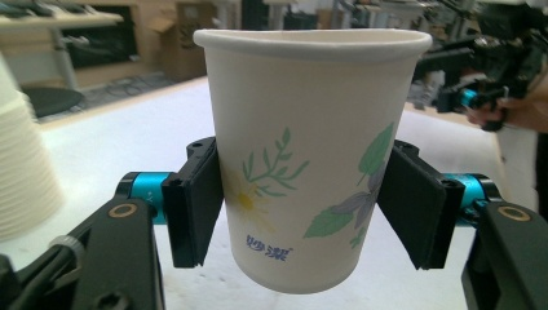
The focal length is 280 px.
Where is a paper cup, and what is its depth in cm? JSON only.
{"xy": [309, 87], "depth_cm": 6.1}
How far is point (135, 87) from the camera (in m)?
2.394
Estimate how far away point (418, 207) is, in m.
0.079
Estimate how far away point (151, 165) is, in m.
0.304
